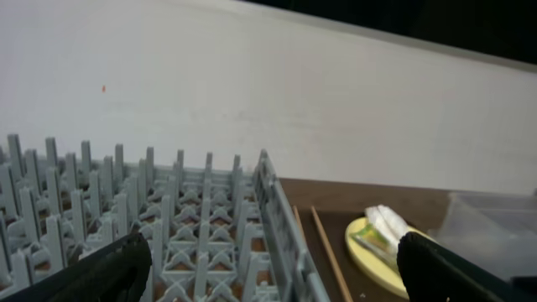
The jaws are nearer to one of the grey dish rack seen at (56, 217) and the yellow plate seen at (372, 265), namely the grey dish rack.
